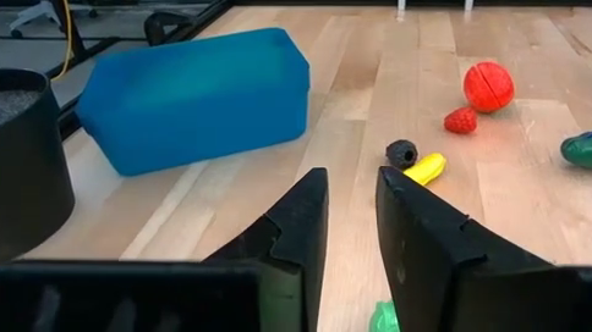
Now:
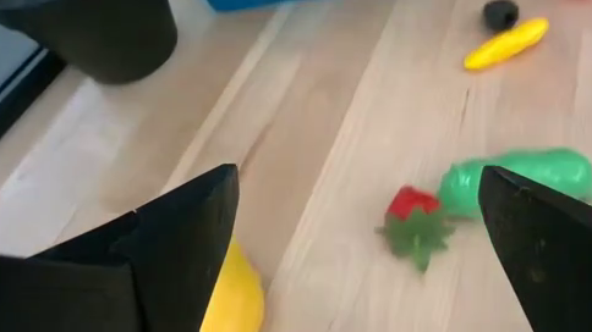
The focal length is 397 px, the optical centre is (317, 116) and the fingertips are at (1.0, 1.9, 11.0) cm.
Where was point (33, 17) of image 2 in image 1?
out of view
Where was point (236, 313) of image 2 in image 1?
out of view
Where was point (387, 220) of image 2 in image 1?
out of view
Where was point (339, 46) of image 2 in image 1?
[252, 197]
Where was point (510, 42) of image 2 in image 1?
[414, 174]
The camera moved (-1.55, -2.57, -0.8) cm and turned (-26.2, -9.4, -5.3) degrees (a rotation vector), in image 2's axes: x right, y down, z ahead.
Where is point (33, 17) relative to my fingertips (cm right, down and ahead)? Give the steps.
In image 1: out of view, so can't triangulate
Depth ≈ 22.7 cm
Right of the camera ≈ -16.5 cm
Down from the camera ≈ -5.7 cm
Offset = (right, down, depth) - fingertips = (-16.5, -5.7, 22.7) - (1.0, 1.9, 11.0) = (-17.5, -7.6, 11.7) cm
Between the fingers? no
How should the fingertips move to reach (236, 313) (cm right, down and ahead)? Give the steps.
In image 1: out of view, so can't triangulate
Depth ≈ 18.0 cm
Right of the camera = (x - centre x) · depth / focal length = (236 - 317) · 18.0 / 397 = -3.7 cm
Down from the camera = (y - centre y) · depth / focal length = (313 - 116) · 18.0 / 397 = 8.9 cm
Offset = (right, down, depth) - fingertips = (-3.7, 8.9, 18.0) - (1.0, 1.9, 11.0) = (-4.7, 7.0, 7.0) cm
Between the fingers? no
